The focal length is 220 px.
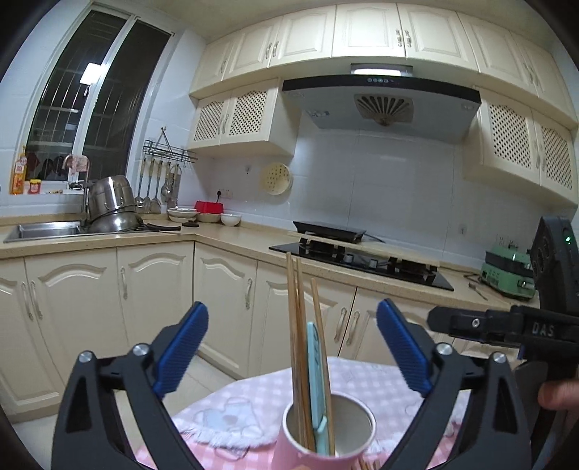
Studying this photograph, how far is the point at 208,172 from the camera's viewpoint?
5.637 feet

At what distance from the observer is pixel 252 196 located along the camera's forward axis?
158.5 centimetres

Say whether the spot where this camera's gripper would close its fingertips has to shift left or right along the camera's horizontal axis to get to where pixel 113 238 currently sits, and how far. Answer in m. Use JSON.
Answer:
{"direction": "left", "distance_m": 0.698}

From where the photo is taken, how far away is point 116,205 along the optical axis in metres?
0.816

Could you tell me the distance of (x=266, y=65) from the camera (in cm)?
97.4

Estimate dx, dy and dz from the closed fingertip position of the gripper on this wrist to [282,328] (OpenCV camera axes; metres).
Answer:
(-0.036, 0.322, 0.738)

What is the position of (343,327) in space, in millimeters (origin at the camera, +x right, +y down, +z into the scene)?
(187, 307, 749)

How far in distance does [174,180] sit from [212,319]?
1040 millimetres

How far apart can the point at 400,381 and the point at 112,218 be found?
1.183 m

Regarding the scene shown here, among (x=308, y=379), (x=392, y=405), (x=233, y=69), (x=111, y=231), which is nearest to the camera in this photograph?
(x=308, y=379)

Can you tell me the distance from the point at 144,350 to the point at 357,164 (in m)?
1.354

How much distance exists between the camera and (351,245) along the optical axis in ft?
2.772

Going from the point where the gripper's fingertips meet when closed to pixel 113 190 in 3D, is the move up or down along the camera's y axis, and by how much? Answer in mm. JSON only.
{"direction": "up", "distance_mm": 289}

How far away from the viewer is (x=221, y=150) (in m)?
1.419

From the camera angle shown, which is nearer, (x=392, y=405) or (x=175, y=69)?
(x=392, y=405)

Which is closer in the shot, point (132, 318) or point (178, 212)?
point (132, 318)

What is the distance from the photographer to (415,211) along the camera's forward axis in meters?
1.107

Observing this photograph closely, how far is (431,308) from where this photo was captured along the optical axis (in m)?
0.603

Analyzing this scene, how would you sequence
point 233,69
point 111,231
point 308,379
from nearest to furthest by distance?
point 308,379
point 111,231
point 233,69

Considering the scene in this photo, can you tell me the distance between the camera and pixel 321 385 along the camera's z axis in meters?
0.165

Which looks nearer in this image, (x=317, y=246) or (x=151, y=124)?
(x=317, y=246)

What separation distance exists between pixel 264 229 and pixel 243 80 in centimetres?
103.4

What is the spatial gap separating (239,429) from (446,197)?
1333 millimetres

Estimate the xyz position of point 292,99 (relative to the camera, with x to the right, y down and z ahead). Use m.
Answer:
(0.006, -0.717, 0.953)

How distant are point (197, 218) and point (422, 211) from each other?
1.480 m

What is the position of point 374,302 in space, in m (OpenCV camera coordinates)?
(0.278, 0.202, 0.696)

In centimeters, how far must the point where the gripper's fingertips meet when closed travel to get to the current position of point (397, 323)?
6.4
